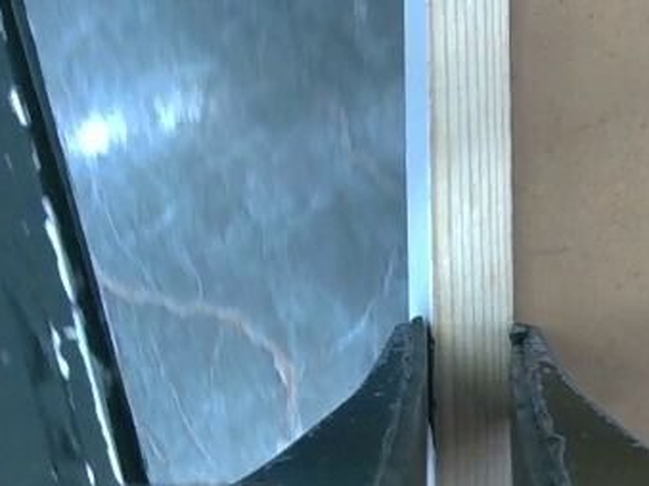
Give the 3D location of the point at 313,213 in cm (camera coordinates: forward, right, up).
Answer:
(25.1, -0.2, 0.9)

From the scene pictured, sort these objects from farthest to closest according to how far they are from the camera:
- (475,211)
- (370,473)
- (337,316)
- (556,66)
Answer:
(337,316) > (556,66) > (475,211) > (370,473)

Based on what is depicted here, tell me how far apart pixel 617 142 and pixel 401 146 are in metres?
0.092

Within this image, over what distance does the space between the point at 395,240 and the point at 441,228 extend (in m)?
0.108

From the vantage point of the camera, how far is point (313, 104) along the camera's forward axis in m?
0.250

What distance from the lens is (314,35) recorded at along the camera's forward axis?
25.0cm

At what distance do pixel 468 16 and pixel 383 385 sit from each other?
68 mm

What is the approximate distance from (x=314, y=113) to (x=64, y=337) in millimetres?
100

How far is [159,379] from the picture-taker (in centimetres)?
26.0

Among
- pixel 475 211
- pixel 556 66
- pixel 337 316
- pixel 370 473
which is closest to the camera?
pixel 370 473

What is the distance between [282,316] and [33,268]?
75 millimetres

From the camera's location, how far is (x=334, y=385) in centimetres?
25.1

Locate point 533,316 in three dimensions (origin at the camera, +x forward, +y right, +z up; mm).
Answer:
(167, 43, -15)

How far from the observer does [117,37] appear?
0.260 metres

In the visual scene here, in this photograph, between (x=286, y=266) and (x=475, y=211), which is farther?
(x=286, y=266)

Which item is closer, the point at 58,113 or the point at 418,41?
the point at 418,41

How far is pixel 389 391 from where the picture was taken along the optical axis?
0.340 feet

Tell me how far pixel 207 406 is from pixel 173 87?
0.096 metres

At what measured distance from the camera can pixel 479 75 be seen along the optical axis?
0.458ft

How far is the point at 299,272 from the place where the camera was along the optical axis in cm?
25.2

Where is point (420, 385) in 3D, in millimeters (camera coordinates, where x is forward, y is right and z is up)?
(111, 13, -19)

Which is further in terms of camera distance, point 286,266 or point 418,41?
point 286,266

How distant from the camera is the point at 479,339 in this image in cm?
13.2
